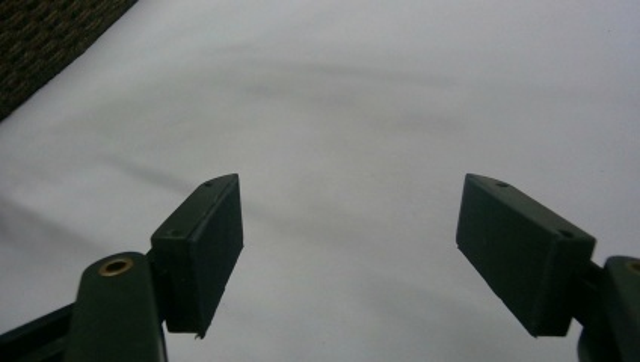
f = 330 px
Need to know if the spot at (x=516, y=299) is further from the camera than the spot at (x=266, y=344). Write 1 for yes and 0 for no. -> 0
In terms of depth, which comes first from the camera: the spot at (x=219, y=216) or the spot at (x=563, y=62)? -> The spot at (x=219, y=216).
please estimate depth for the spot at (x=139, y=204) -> ~22.8 centimetres.
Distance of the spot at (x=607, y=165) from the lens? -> ~16.0 centimetres.
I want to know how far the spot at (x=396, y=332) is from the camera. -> ~14.4 centimetres.
